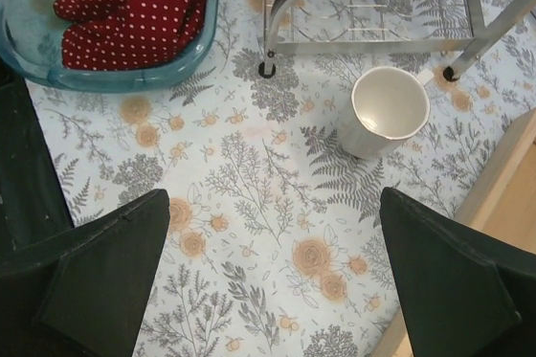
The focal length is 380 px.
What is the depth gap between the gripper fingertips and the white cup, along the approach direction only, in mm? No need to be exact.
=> about 209 mm
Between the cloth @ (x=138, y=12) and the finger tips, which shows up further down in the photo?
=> the finger tips
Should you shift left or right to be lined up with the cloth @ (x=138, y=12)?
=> left
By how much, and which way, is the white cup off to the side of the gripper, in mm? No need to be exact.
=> right: 117 mm
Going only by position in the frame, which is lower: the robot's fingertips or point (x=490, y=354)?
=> point (x=490, y=354)
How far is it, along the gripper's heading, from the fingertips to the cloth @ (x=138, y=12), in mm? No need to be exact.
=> about 311 mm
